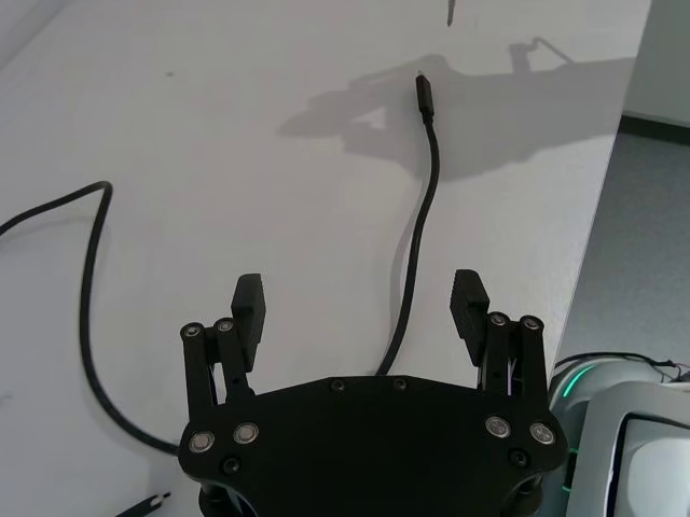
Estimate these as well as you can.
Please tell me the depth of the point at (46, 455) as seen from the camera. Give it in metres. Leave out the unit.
0.250
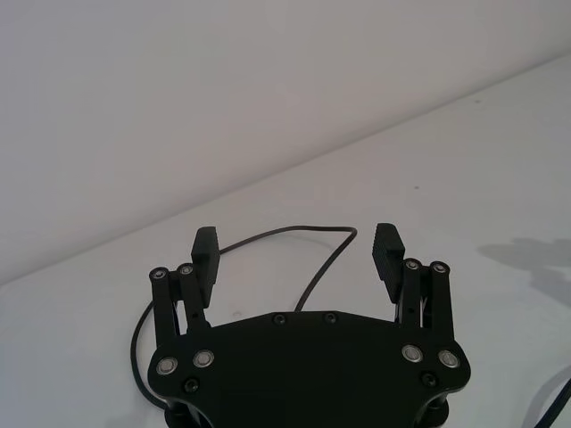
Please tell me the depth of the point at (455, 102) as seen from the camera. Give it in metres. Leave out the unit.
0.661
